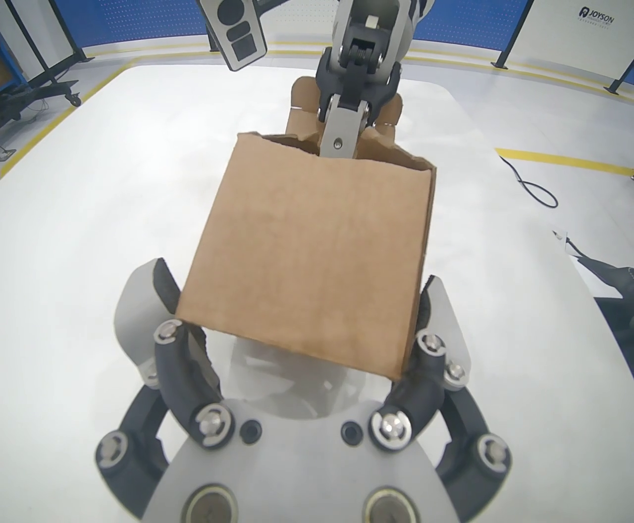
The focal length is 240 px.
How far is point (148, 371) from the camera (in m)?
0.078
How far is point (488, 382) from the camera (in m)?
0.144
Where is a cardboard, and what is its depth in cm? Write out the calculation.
Pixel: (309, 258)
Edges: (216, 195), (424, 254)
Apparent span = √((424 - 216)² + (254 - 195)²) = 216 px
True span ≈ 8.7 cm
Depth = focal length × true span / apparent span = 240 × 8.7 / 216 = 9.7 cm
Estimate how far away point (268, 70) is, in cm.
40.7
